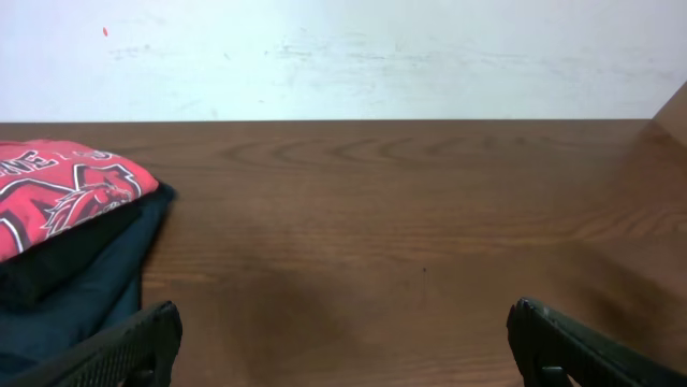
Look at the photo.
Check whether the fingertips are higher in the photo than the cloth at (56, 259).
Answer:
No
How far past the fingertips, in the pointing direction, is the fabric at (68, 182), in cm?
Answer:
26.3 centimetres
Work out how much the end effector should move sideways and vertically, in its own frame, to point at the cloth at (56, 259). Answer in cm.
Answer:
29.2 centimetres left; 14.0 centimetres down
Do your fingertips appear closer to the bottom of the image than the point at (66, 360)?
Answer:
No
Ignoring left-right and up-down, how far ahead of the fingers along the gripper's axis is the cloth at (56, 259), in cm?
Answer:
21.2 centimetres
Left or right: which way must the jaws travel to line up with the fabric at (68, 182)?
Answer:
Left
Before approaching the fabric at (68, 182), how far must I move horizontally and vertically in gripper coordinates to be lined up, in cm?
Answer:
29.6 centimetres left; 7.8 centimetres down
